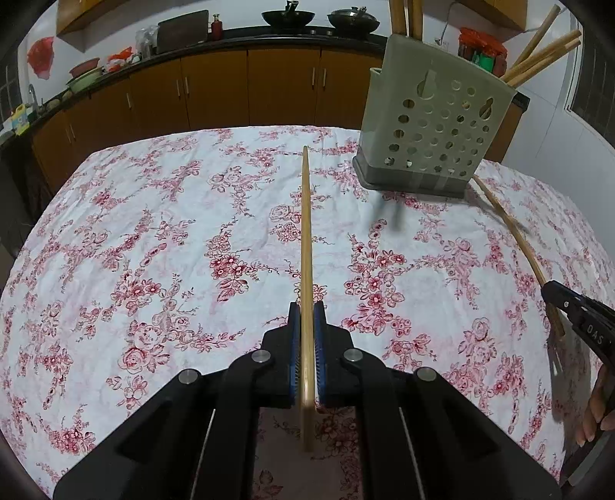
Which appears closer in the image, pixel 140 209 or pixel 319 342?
pixel 319 342

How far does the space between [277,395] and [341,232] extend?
0.131 meters

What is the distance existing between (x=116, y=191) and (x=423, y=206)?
324mm

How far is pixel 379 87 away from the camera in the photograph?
0.149 m

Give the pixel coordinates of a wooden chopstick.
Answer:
[306,230]

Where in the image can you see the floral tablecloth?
(153, 250)

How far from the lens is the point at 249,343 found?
120 mm

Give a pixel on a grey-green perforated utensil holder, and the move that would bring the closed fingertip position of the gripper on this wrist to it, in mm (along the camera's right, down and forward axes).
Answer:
[434, 127], offset (109, -139, 31)

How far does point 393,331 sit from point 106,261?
0.218 m

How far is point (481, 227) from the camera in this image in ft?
0.644

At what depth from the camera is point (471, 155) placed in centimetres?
18.1

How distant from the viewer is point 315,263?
0.512 ft

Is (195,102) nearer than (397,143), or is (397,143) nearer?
(397,143)

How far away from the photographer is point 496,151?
4.234 feet

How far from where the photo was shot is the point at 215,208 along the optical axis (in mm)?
183

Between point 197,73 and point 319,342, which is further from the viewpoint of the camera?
point 197,73

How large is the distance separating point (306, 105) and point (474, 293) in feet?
4.315

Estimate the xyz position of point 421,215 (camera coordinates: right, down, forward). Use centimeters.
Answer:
(10.4, -3.1, 19.7)

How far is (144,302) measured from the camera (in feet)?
0.412

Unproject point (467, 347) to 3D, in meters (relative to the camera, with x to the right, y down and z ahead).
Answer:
(0.106, 0.064, 0.120)
